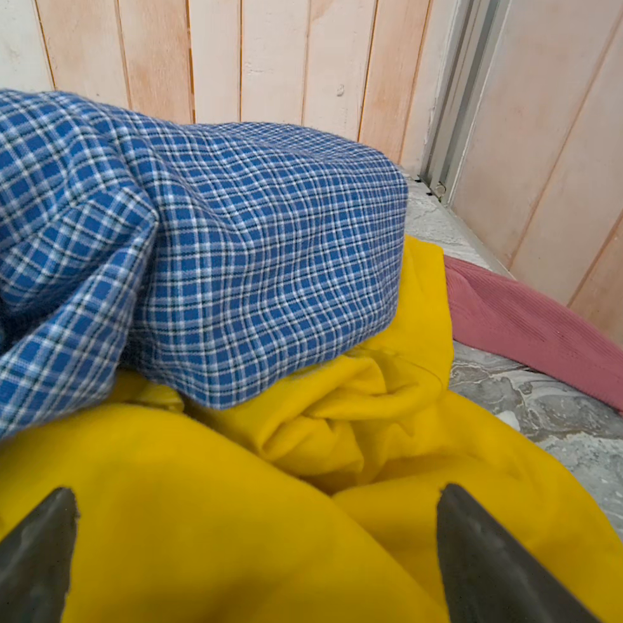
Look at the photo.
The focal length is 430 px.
- How far away is the blue checked shirt at (x=44, y=237) from the hand's fingertips in inches?
- 3.3 inches.
- How far away is the dusty-rose cloth at (x=543, y=333) from the hand's fingertips in inches?
- 9.8 inches.
- How far away is the mustard-yellow cloth at (x=201, y=554) from the hand's fingertips in inches?
- 1.0 inches.
